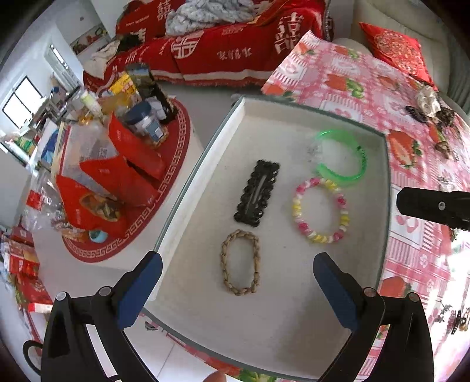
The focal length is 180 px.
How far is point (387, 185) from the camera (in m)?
0.150
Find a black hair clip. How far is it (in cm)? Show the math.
Location: (257, 192)
Opposite edges: (245, 187), (270, 197)
Size in the image = √((270 - 245)² + (197 - 187)²) = 27 px
Actual size ≈ 2.8 cm
Depth = focal length × actual size / size in the image = 180 × 2.8 / 27 = 18.7 cm
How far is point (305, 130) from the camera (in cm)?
21.9
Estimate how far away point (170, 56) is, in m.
0.934
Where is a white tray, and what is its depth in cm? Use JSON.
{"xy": [284, 331], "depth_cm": 13.7}
